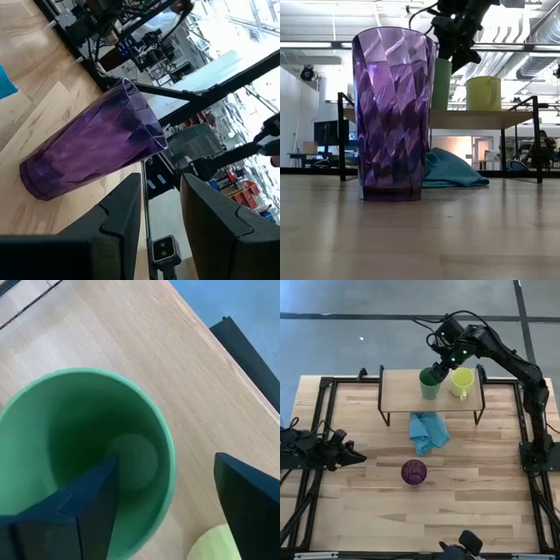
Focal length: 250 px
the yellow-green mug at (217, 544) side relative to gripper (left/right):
right
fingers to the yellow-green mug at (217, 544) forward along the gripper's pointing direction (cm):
6.6
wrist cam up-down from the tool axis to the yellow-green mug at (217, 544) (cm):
down by 11.5
